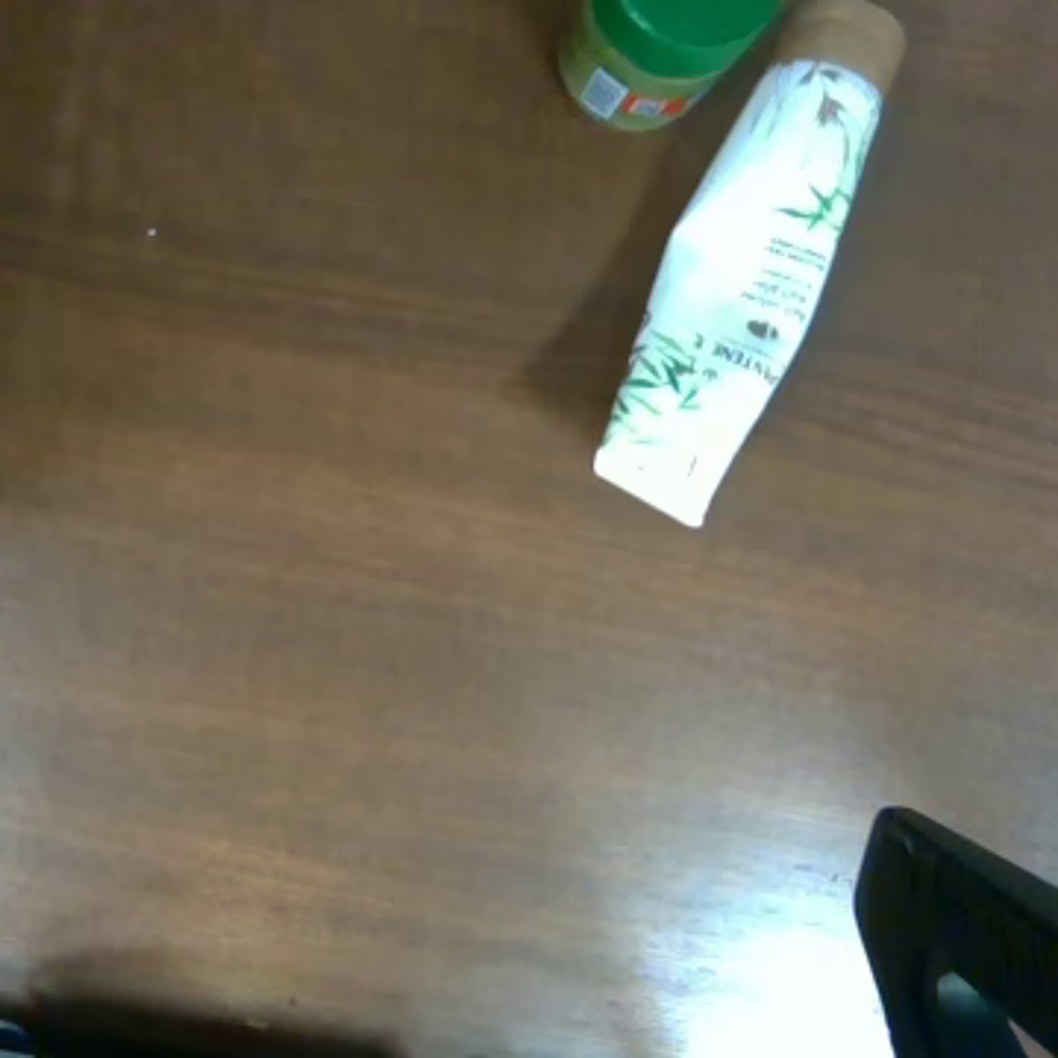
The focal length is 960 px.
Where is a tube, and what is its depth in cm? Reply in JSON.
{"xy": [750, 254], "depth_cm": 38.8}
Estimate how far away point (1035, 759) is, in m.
0.438
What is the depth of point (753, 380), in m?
0.385
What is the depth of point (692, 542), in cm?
42.6
